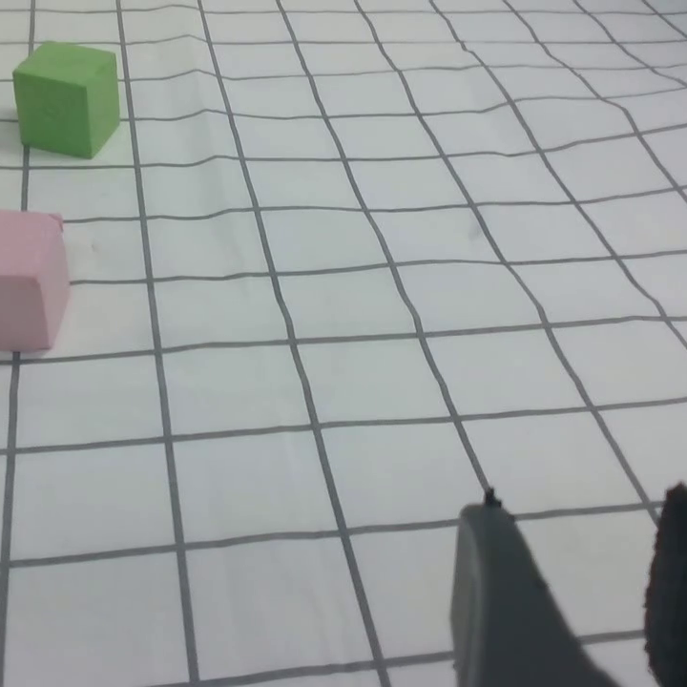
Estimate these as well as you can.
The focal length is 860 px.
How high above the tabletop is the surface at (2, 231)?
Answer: 34 millimetres
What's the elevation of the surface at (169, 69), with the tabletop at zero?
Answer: 0 millimetres
